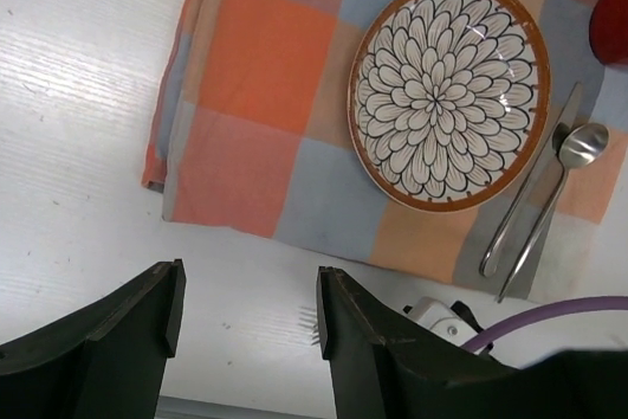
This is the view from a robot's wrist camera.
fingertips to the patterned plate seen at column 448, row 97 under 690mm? Yep.
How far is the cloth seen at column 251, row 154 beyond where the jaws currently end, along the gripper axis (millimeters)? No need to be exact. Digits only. 224
